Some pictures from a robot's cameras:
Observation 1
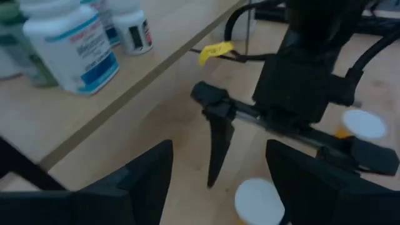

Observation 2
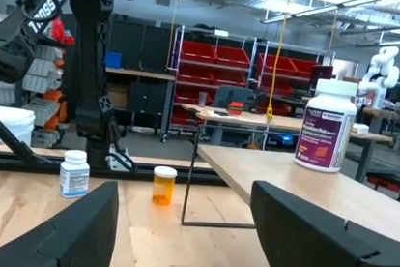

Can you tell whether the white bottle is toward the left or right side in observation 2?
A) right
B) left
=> A) right
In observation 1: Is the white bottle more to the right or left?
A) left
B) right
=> A) left
